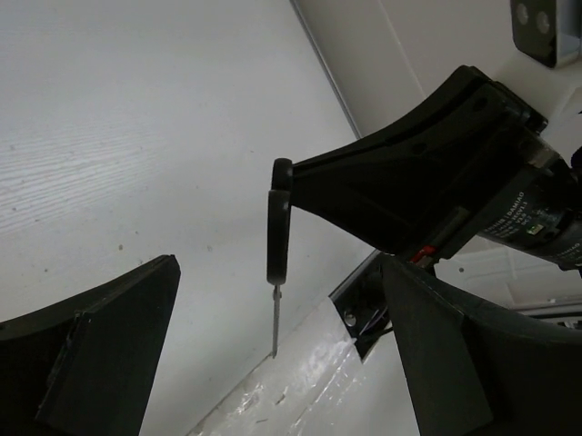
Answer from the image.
The camera is separated from the surface at 501,331 by 6.8 centimeters.
The 3D distance between the surface at 501,331 and the surface at 148,31 comes to 55.4 centimeters.
The surface at 18,144 sits 33.7 centimeters from the camera.
As the crow flies, the surface at 18,144 to the surface at 165,126 is 16.2 centimeters.
Out of the surface at 165,126 and the surface at 335,162, the one further from the camera is the surface at 165,126.
